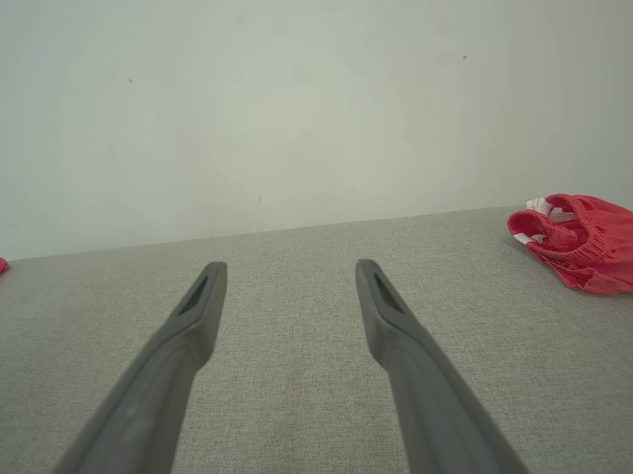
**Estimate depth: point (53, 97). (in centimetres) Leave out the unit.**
58.6

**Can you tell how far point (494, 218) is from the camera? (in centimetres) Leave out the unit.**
45.0

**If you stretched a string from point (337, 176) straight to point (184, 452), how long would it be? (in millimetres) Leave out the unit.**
535

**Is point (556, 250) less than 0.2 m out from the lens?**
no

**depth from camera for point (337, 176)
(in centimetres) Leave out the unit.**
64.1

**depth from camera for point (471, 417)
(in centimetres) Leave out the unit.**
6.0

